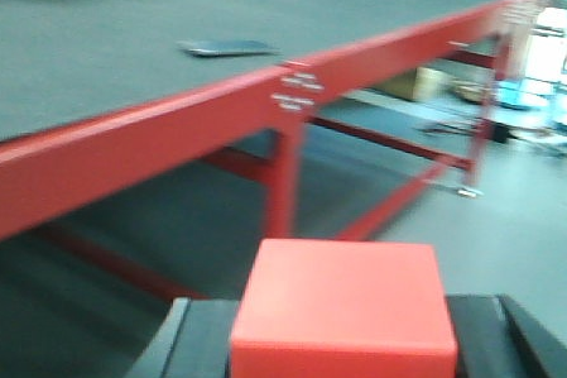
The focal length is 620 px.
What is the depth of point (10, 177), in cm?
68.3
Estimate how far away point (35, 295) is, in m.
1.755
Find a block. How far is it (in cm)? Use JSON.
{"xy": [344, 355], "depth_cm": 9.1}
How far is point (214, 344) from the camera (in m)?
0.098
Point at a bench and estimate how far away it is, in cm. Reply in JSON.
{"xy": [83, 157], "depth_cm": 78.3}
